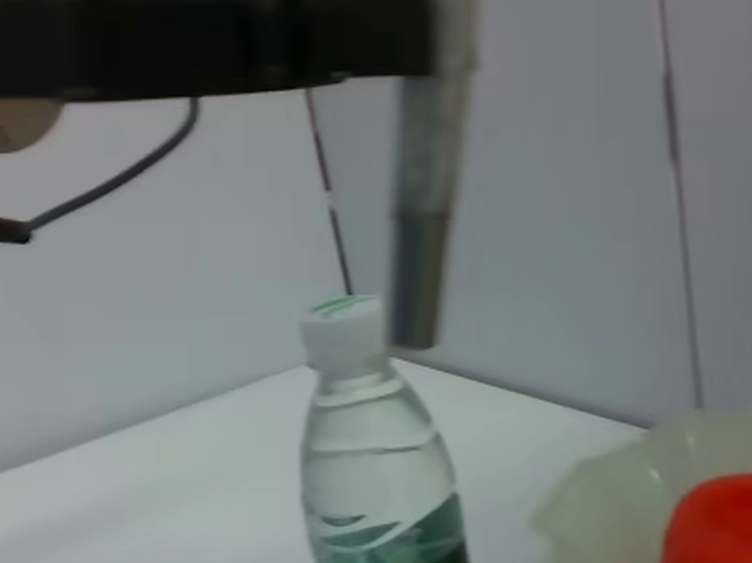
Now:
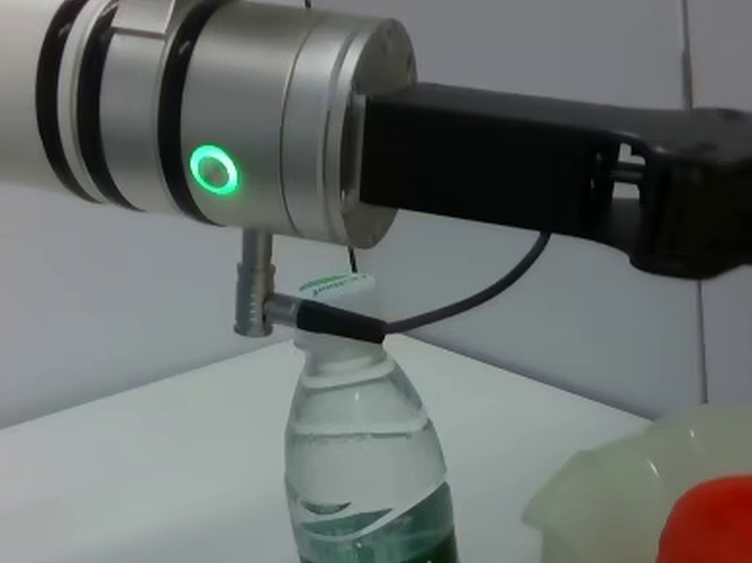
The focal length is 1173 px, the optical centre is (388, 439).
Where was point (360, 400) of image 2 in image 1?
[370, 417]
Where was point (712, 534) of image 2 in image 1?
[713, 531]
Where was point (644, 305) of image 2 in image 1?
[637, 317]
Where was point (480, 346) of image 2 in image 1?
[479, 365]
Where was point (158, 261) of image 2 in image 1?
[160, 296]
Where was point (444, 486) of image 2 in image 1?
[453, 496]
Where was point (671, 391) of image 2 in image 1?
[667, 399]
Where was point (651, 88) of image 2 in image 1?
[634, 107]
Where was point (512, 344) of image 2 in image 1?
[509, 362]
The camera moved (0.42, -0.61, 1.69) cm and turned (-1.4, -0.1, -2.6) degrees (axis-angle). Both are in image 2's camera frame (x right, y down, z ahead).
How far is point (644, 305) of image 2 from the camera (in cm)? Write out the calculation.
Same point in image 1: (637, 317)
Lens distortion: small
Without the rotation = (637, 317) rotated by (1.4, 0.1, 2.6) degrees = (646, 299)
Disparity in y = 299 - 305 = -6 px, too small to triangulate
Estimated depth ≈ 69.0 cm
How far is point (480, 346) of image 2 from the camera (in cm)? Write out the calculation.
Same point in image 1: (479, 365)
Lens distortion: small
Without the rotation = (479, 365) rotated by (1.4, 0.1, 2.6) degrees = (485, 340)
Disparity in y = 340 - 346 = -6 px, too small to triangulate
Estimated depth ≈ 86.5 cm
